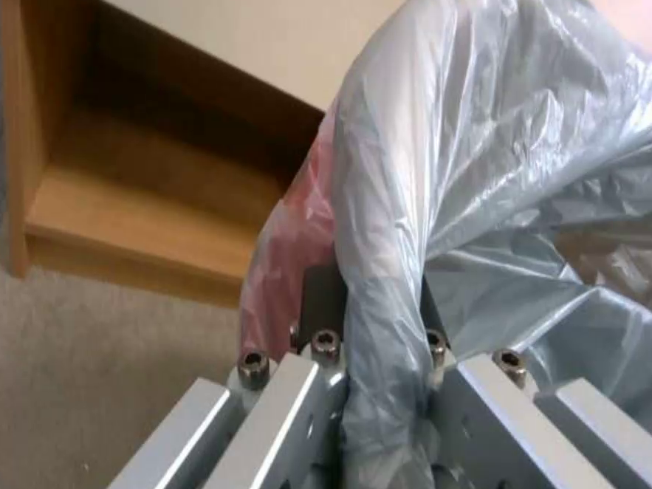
Which object, point column 96, row 344 or point column 481, row 171, has more distance to the camera?
=> Point column 96, row 344
What's the z-distance of point column 66, row 295 from the camera?
=> 42.2 centimetres
Depth-wise, point column 69, row 166 or point column 392, row 421: which comes first?
=> Point column 392, row 421
Compute the depth of point column 97, row 301 in camera coordinates.
=> 43.6 centimetres
Estimate the distance that separates point column 125, row 402 and point column 392, row 421.
=> 39.7 centimetres
What is the distance between point column 97, row 301 and point column 96, row 344, measured point to point?
=> 4.5 centimetres
Estimate the distance between the camera and point column 125, row 402.
=> 39.7 centimetres
Judging from the image, how far is point column 481, row 171 from point column 66, row 295?
=> 46.7 centimetres
